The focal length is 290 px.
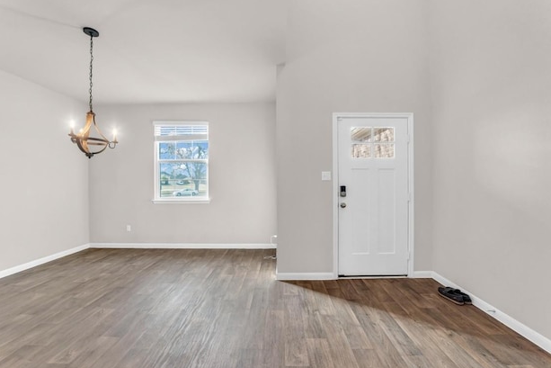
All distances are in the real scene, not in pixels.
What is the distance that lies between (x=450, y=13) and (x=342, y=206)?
2474 millimetres

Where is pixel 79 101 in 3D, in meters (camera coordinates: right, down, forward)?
(-3.46, -1.46, 5.15)

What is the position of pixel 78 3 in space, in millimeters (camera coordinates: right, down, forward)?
(-1664, -1527, 2459)

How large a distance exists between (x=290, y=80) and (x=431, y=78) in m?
1.75

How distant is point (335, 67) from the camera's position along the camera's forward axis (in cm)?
359

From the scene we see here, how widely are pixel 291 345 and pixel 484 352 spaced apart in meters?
1.37

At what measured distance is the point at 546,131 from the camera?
209 cm

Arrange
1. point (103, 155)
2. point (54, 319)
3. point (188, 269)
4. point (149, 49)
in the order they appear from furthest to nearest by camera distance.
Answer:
point (103, 155) > point (188, 269) > point (149, 49) > point (54, 319)

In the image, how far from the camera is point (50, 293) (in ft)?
10.6

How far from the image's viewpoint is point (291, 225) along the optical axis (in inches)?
143

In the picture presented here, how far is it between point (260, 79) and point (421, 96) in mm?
2173

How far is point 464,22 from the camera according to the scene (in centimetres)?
296

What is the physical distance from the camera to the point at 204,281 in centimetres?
358

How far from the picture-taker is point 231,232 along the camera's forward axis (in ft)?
17.6

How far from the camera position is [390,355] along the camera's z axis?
6.63ft

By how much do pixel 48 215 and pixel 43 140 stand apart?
3.75 feet

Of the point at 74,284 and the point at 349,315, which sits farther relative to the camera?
the point at 74,284

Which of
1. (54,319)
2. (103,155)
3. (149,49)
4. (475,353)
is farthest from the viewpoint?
(103,155)

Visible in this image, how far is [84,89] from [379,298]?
5113mm

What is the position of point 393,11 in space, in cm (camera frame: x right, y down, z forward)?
(146, -213, 356)

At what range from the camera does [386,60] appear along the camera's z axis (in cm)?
359

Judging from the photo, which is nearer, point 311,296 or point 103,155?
point 311,296
